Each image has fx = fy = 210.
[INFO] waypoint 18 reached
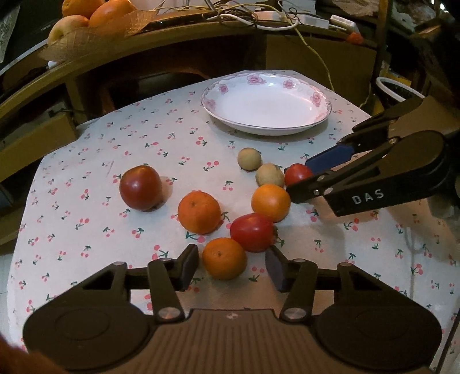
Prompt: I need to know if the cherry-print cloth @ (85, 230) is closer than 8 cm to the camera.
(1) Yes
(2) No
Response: (2)

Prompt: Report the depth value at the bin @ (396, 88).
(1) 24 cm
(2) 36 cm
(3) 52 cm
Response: (3)

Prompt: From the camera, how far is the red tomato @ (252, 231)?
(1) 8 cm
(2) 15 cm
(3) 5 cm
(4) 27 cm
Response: (2)

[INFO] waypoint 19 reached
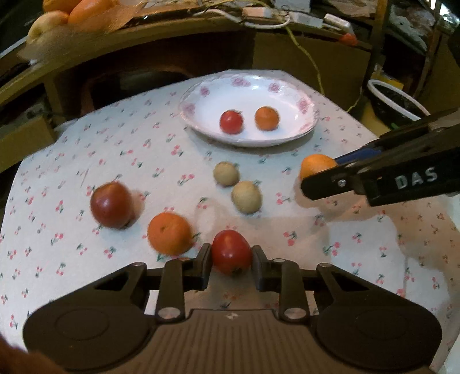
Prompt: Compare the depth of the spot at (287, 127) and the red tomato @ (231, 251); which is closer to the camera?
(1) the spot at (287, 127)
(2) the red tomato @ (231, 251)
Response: (2)

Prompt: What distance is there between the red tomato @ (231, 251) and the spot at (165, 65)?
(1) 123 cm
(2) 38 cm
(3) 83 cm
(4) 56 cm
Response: (2)

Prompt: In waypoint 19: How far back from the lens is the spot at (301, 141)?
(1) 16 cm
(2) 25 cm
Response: (2)

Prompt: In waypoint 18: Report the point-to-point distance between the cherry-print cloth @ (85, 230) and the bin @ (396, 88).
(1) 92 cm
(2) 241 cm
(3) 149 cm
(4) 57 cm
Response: (1)

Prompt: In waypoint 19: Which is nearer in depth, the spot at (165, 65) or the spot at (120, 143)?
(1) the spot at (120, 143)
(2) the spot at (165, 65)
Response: (1)

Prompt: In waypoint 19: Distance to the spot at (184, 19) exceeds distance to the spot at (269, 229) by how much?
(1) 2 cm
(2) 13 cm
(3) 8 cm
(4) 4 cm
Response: (3)

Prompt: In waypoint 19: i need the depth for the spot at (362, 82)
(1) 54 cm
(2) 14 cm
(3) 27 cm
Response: (1)

